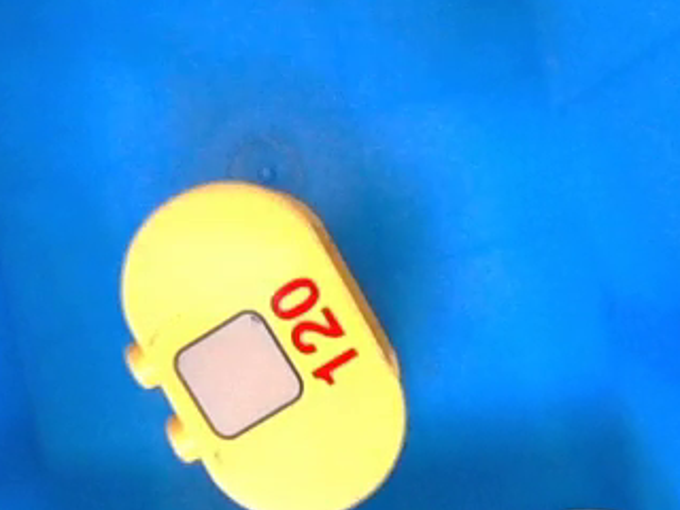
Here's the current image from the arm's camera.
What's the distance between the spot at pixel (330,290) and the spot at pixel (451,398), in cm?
5.0
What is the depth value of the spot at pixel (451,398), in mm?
177
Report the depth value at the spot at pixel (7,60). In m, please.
0.177
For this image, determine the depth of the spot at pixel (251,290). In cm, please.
14.2
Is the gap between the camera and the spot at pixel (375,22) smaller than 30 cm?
Yep
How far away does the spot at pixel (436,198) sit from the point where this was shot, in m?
0.175
